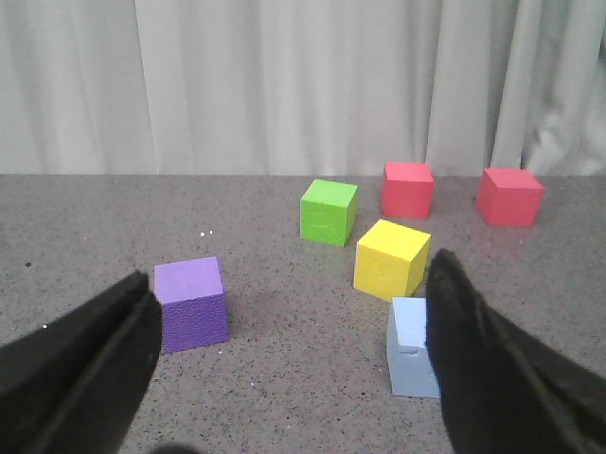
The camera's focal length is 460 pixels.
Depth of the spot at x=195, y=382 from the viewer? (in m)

Depth: 0.409m.

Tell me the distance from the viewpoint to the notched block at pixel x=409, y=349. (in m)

The camera is 0.373m from the notched block at pixel x=409, y=349.

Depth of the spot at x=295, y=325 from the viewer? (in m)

Its depth is about 0.469m.

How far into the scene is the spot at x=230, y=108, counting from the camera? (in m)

Estimated at 0.718m.

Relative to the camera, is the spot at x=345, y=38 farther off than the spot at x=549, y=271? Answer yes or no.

Yes.

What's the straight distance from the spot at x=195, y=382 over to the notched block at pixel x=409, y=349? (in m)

About 0.187m.

